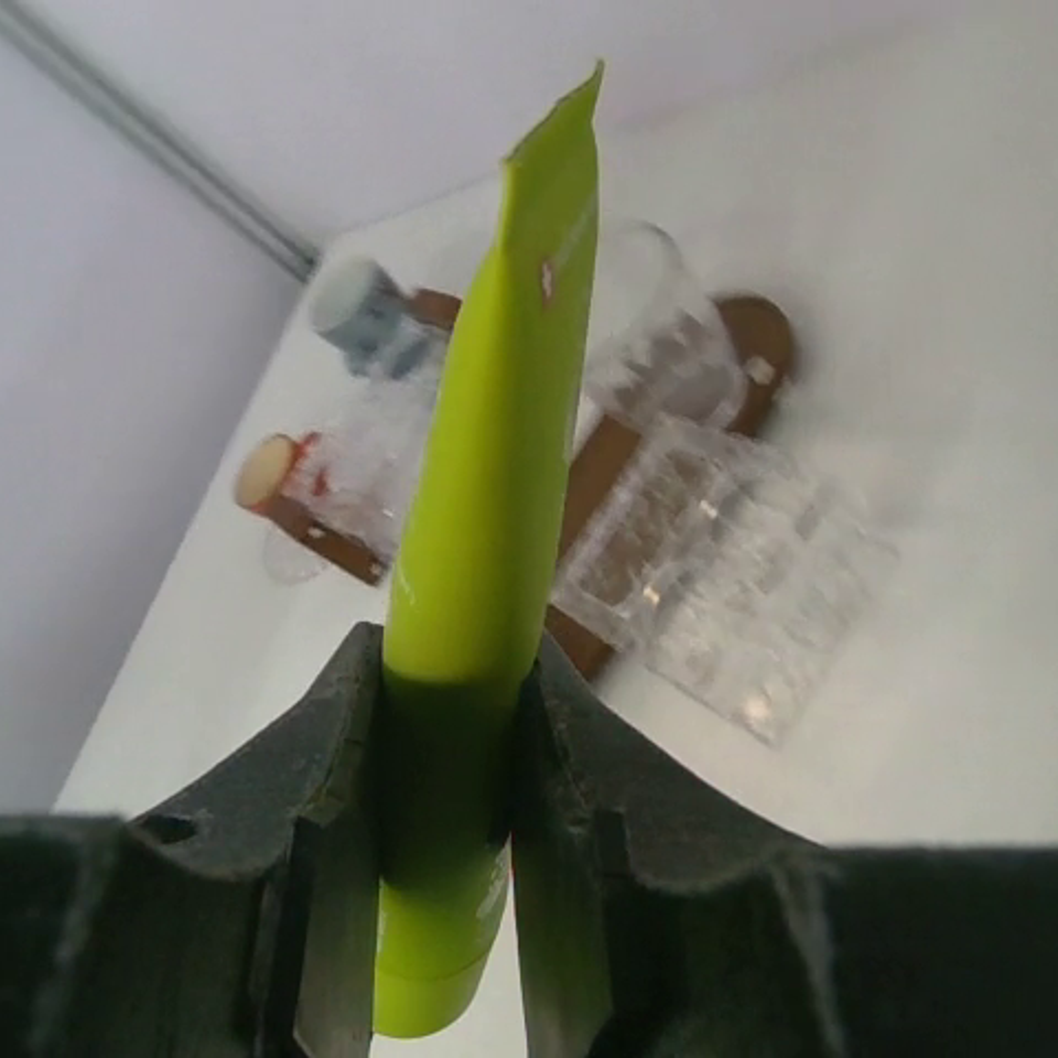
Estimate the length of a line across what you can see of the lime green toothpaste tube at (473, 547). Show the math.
Actual size ≈ 1.8 cm
Edges: (404, 537), (554, 560)
Apparent size = √((554 − 404)² + (560 − 537)²) = 152 px
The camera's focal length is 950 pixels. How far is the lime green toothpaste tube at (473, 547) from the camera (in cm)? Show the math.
Depth = focal length × actual size / apparent size = 950 × 1.8 / 152 = 11.2 cm
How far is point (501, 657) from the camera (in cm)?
11.2
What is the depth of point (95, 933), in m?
0.031
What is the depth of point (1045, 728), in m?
0.342
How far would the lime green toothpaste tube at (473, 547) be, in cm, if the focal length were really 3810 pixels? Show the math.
Depth = focal length × actual size / apparent size = 3810 × 1.8 / 152 = 45.1 cm
